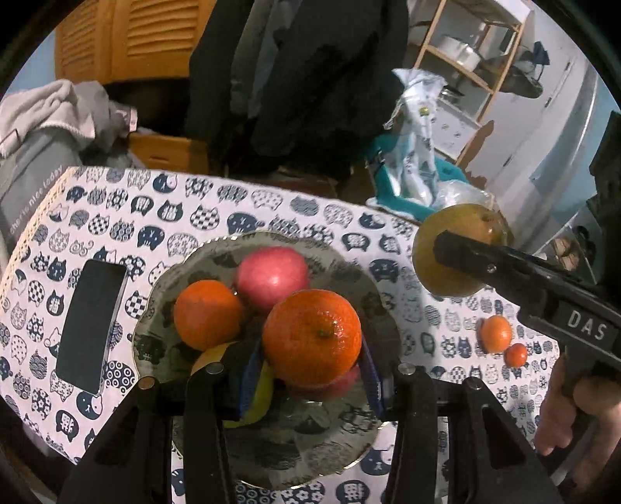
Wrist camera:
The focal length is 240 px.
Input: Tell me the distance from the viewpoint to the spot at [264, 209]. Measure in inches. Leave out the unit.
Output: 12.3
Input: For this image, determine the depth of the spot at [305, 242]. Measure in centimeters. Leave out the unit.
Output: 26.1
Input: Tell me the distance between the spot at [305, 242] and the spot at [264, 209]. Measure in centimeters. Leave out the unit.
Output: 9.1
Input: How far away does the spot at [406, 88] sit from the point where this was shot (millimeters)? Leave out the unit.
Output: 350
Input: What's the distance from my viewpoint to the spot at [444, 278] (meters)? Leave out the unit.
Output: 0.124
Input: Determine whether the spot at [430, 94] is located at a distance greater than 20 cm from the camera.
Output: Yes.
